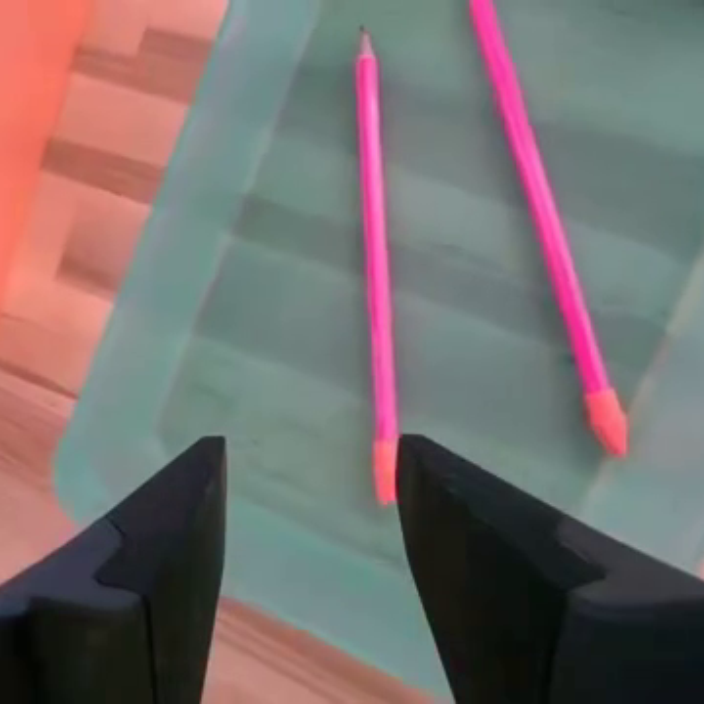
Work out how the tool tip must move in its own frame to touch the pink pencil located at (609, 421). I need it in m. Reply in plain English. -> In the gripper's frame, the offset from the fingertips to the pink pencil located at (609, 421) is 0.116 meters to the right, 0.049 meters down and 0.111 meters forward.
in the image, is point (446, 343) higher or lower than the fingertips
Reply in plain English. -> Point (446, 343) is higher in the image.
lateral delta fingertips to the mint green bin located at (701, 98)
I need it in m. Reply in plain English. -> The sideways correction needed to align the end effector with the mint green bin located at (701, 98) is 0.150 meters to the right.
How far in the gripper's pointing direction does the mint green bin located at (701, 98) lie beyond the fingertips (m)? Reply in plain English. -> Ignoring sideways offset, the mint green bin located at (701, 98) is ahead of the fingertips along the gripper's pointing direction by 0.151 meters.
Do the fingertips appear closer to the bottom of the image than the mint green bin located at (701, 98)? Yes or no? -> Yes.
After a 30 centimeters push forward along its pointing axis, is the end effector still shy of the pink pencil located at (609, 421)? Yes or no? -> no
